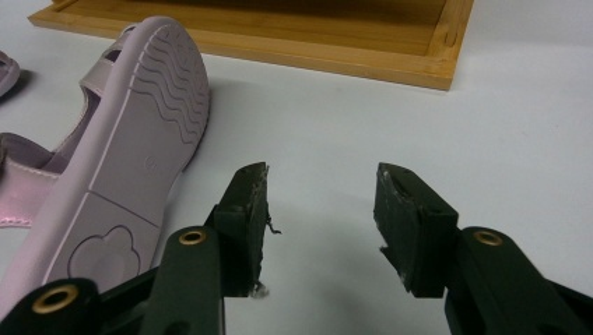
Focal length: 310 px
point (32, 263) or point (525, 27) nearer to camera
Point (32, 263)
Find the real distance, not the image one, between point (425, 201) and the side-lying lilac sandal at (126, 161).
0.118 meters
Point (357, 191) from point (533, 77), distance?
0.139 meters
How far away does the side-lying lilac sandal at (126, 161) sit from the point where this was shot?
0.129 meters
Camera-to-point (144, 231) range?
0.138 meters
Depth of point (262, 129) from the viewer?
0.196 meters
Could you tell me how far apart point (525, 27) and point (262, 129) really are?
0.205 meters
